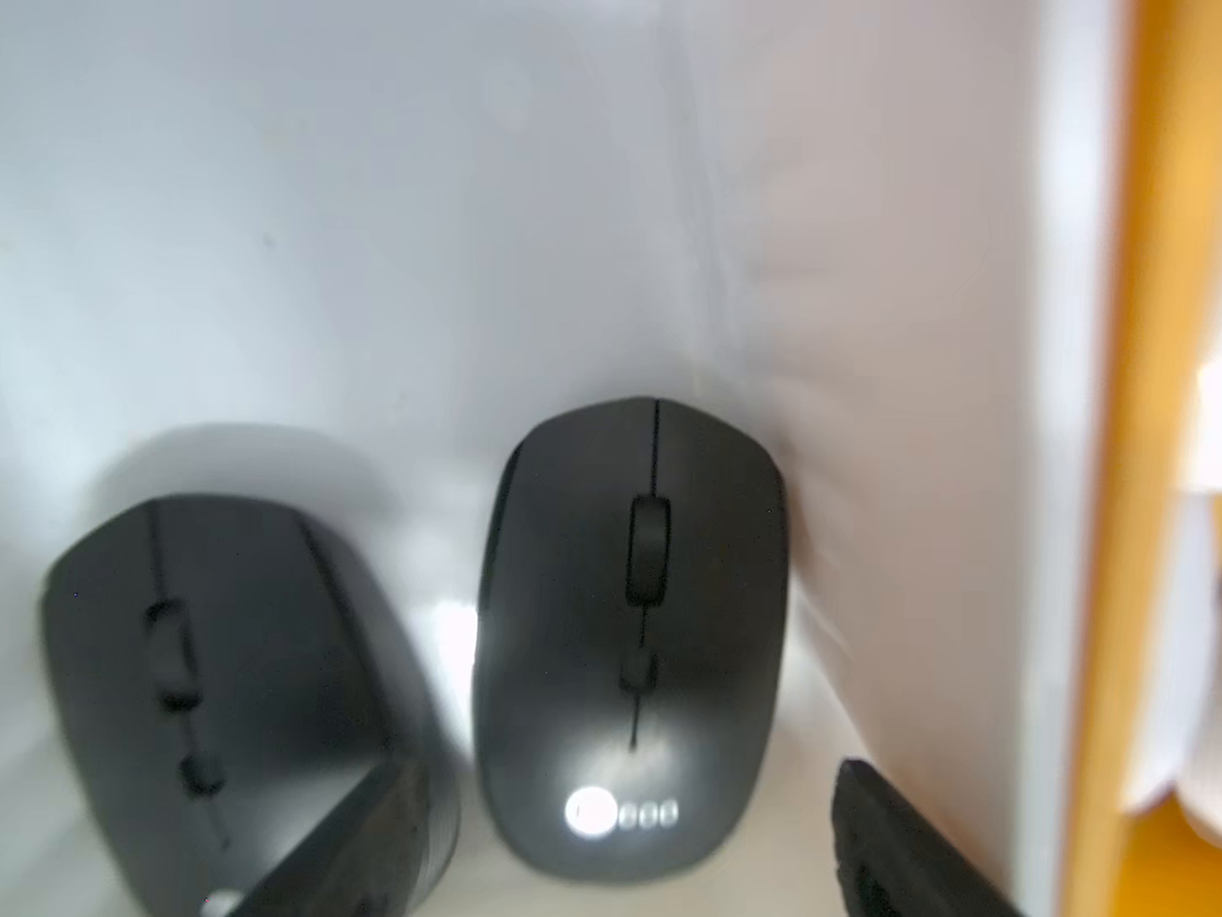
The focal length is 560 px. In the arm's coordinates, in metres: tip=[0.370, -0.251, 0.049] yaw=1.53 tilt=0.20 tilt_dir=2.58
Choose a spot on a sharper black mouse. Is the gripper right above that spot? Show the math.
Sharper black mouse: pixel (630, 636)
Where the gripper would land: (627, 777)
Gap right in the picture ≈ 0.001 m
Gap up in the picture ≈ 0.025 m
Picture right, in the arm's axes = (cos(yaw), sin(yaw)) = (cos(1.53), sin(1.53)) = (0.041, 0.999)
Picture up, in the arm's axes = (-sin(yaw), cos(yaw)) = (-0.999, 0.041)
Move = gap right * picture right + gap up * picture up = 0.001 * (0.041, 0.999) + 0.025 * (-0.999, 0.041) = (-0.025, 0.002) m
Goal = tip + move = (0.370, -0.251) + (-0.025, 0.002) = (0.345, -0.249) m
Length of the move = sqrt((-0.025)^2 + 0.002^2) = 0.025 m
Lined up (within 0.02 m)? 0.025 >= 0.02, so no
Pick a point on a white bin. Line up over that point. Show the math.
White bin: pixel (357, 218)
Where the gripper would land: (627, 777)
Gap right in the picture ≈ -0.045 m
Gap up in the picture ≈ 0.089 m
Picture right, in the arm's axes = (cos(yaw), sin(yaw)) = (cos(1.53), sin(1.53)) = (0.041, 0.999)
Picture up, in the arm's axes = (-sin(yaw), cos(yaw)) = (-0.999, 0.041)
Move = gap right * picture right + gap up * picture up = -0.045 * (0.041, 0.999) + 0.089 * (-0.999, 0.041) = (-0.091, -0.041) m
Goal = tip + move = (0.370, -0.251) + (-0.091, -0.041) = (0.279, -0.292) m
Length of the move = sqrt((-0.091)^2 + (-0.041)^2) = 0.100 m
Already lined up (within 0.02 m)? 0.100 >= 0.02, so no
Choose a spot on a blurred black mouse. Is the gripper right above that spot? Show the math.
Blurred black mouse: pixel (227, 697)
Where the gripper would land: (627, 777)
Gap right in the picture ≈ -0.072 m
Gap up in the picture ≈ 0.012 m
Picture right, in the arm's axes = (cos(yaw), sin(yaw)) = (cos(1.53), sin(1.53)) = (0.041, 0.999)
Picture up, in the arm's axes = (-sin(yaw), cos(yaw)) = (-0.999, 0.041)
Move = gap right * picture right + gap up * picture up = -0.072 * (0.041, 0.999) + 0.012 * (-0.999, 0.041) = (-0.015, -0.071) m
Goal = tip + move = (0.370, -0.251) + (-0.015, -0.071) = (0.355, -0.322) m
Length of the move = sqrt((-0.015)^2 + (-0.071)^2) = 0.073 m
Lined up (within 0.02 m)? 0.073 >= 0.02, so no
